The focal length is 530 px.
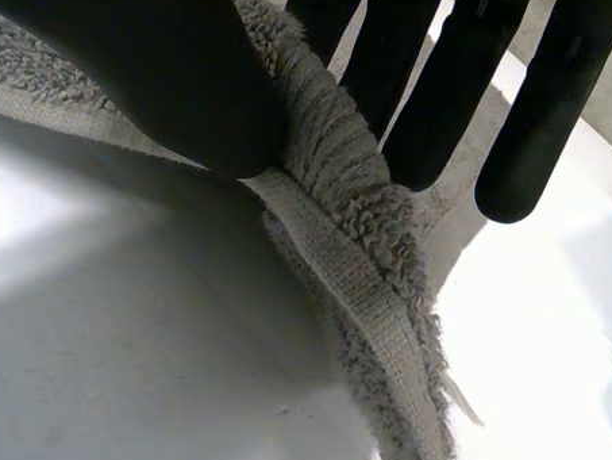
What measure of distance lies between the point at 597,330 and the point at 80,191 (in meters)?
0.252

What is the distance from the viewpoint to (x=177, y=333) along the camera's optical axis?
0.150 metres

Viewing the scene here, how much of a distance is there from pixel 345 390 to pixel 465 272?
101 mm

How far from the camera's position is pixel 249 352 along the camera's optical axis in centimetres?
15.7

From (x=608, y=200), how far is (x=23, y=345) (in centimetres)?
42.9

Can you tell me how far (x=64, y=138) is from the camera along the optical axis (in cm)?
17.3

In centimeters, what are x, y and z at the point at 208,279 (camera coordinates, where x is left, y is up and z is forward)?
(2.9, -1.5, 16.6)

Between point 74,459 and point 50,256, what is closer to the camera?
point 74,459

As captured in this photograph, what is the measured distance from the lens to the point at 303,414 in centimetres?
15.4

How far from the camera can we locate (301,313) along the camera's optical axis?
0.176 m

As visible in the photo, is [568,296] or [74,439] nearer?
[74,439]

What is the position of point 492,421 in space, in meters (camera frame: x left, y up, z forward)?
(-0.067, -0.069, 0.190)

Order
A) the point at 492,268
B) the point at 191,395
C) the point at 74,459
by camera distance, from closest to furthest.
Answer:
the point at 74,459 → the point at 191,395 → the point at 492,268

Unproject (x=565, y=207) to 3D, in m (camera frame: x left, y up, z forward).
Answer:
(-0.179, 0.015, 0.354)

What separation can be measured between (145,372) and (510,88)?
1.463ft

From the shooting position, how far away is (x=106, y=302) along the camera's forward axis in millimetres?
145

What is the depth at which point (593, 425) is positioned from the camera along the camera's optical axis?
21.8 centimetres

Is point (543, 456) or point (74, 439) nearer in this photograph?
point (74, 439)

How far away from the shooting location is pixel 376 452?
0.519ft

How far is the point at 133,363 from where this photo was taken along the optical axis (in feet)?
0.455

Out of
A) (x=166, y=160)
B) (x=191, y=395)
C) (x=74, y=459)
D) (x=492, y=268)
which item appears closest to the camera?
(x=74, y=459)

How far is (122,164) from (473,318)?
5.91 inches
